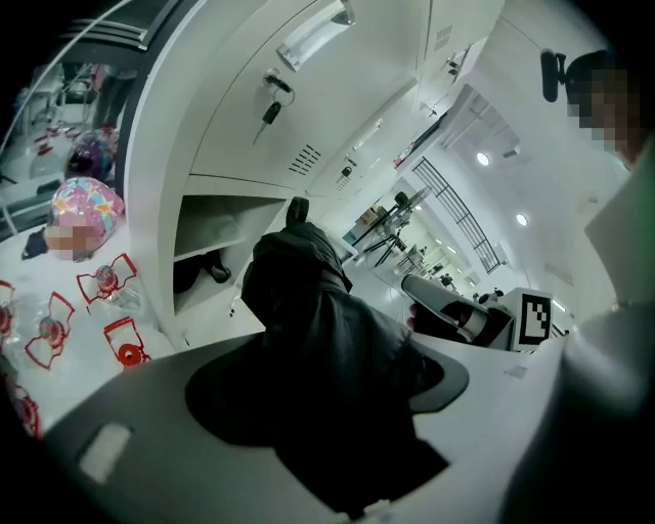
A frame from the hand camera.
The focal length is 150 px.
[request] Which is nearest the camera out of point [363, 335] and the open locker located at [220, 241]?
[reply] Point [363, 335] is in front.
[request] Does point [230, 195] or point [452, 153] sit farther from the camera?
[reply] Point [452, 153] is further.
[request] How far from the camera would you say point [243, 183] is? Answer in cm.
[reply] The depth is 21 cm.
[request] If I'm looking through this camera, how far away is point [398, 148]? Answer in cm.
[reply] Looks like 63 cm.
